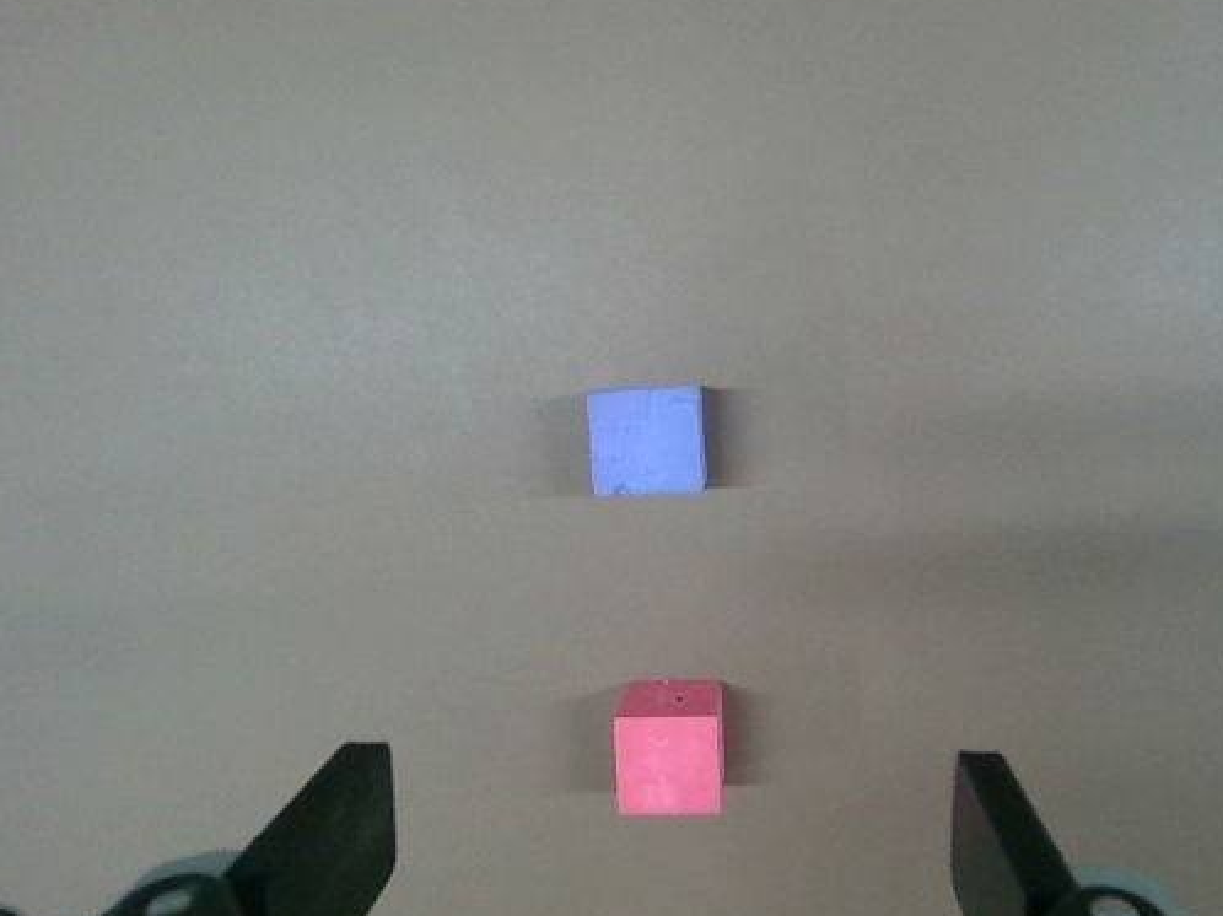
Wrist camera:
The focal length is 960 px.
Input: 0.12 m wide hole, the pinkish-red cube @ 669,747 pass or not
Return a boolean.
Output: true
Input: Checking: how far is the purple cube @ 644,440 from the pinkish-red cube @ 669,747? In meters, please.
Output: Estimated: 0.177 m.
